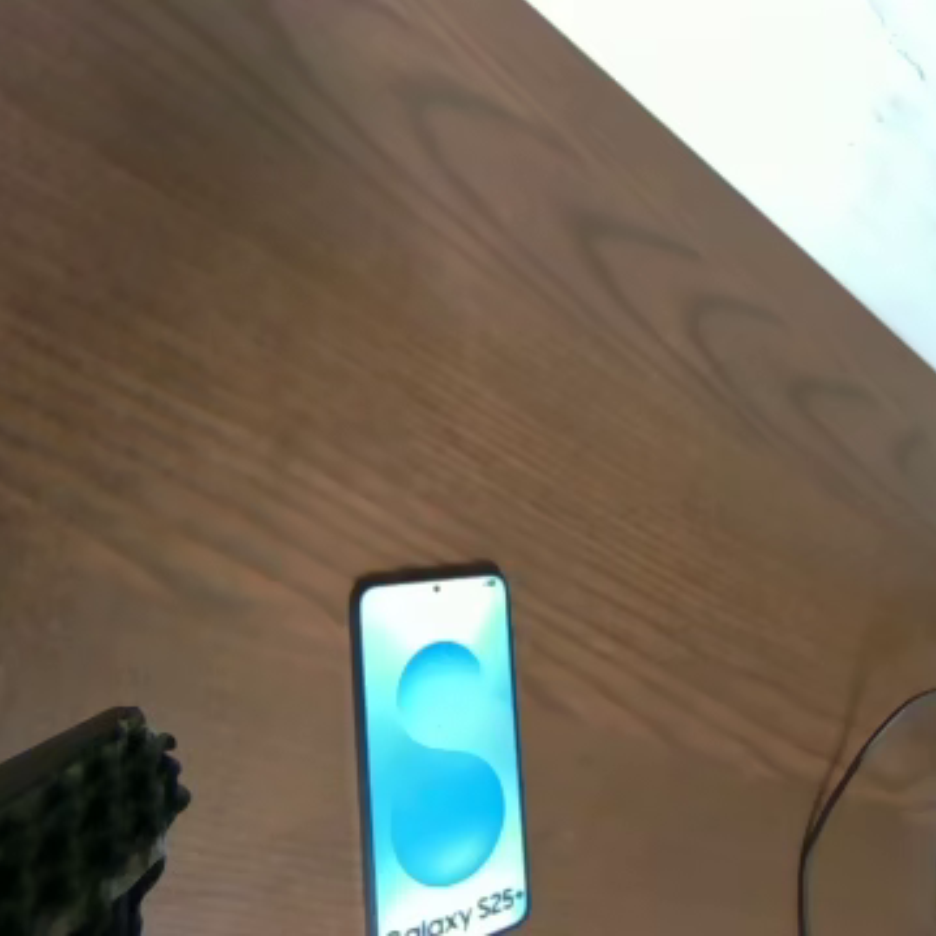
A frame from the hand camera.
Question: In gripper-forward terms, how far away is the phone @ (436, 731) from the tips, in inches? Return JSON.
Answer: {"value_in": 8.0}

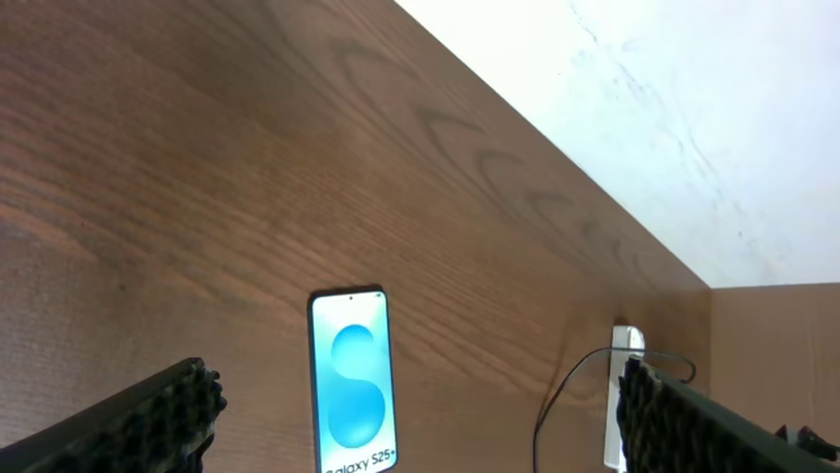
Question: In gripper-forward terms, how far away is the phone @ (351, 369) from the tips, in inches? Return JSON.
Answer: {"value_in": 8.0}

